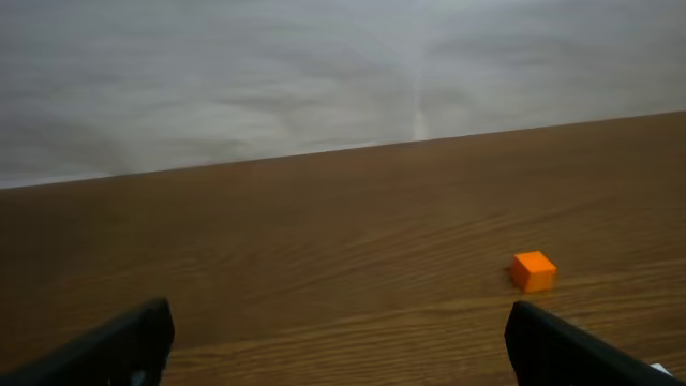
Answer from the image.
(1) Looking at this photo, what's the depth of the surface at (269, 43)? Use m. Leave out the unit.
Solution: 0.55
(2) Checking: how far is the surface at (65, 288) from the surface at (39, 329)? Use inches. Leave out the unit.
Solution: 2
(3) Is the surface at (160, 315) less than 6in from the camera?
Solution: Yes
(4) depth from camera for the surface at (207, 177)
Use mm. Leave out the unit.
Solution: 586
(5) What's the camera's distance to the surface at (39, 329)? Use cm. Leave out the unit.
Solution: 32
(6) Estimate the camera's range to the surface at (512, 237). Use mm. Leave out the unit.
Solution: 398
